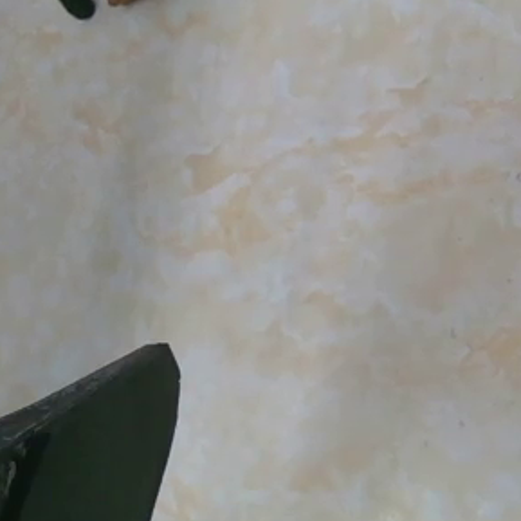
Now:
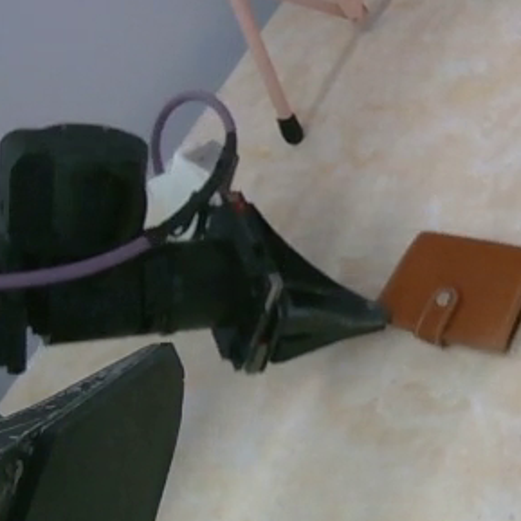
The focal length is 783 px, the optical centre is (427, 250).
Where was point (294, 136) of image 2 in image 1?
[82, 7]
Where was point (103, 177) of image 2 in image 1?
moved
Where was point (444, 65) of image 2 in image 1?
out of view
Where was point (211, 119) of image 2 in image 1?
out of view
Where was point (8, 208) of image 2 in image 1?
moved
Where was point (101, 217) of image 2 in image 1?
moved
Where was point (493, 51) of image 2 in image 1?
out of view
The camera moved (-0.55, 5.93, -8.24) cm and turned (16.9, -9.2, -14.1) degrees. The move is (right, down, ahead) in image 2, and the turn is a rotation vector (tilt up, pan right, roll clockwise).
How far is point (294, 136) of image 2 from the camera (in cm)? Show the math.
Match in image 1: (82, 7)
Lens distortion: small
Without the rotation = (82, 7) rotated by (-16.9, 9.2, 14.1) degrees = (272, 196)
Parallax in y = 196 − 136 = 60 px
Pixels from centre = 196 − 250 = -54 px
Depth = (focal length × move down − pixels from centre × move ahead) / parallax = (783 × 5.93 − (-54) × (-8.24)) / 60 = (4643.19 − 444.96) / 60 = 4198.23 / 60 = 70.0 cm
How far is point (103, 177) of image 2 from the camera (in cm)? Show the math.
Match in image 1: it moved, so can't triangulate
Estimated depth ≈ 38.9 cm
